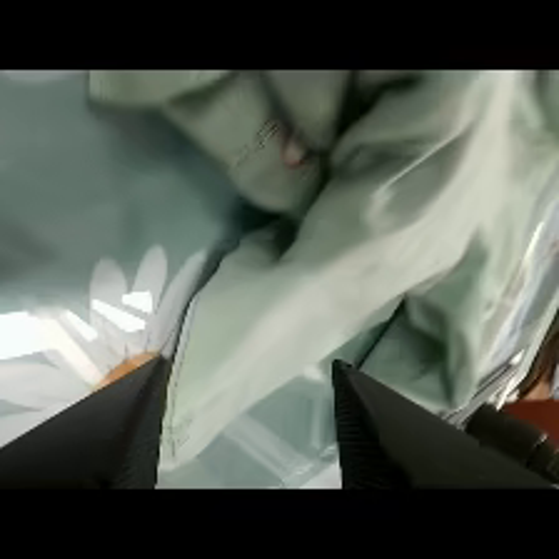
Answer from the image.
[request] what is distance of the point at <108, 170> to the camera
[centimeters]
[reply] Around 16.9 cm.
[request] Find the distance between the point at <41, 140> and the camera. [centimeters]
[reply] Approximately 15.0 cm.
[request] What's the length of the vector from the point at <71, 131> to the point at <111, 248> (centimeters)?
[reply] I get 3.8 cm.
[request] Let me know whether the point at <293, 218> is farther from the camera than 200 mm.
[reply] yes
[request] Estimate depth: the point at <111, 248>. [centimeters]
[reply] Around 18.0 cm.
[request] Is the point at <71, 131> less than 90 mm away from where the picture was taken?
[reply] no
